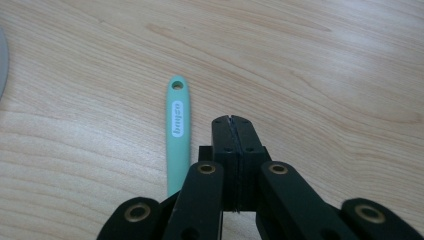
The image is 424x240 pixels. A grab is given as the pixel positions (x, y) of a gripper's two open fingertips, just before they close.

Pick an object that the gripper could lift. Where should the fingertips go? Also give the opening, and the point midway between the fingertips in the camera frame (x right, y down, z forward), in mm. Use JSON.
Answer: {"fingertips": [[147, 128], [207, 128]], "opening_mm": 37, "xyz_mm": [-21, 6, 135]}

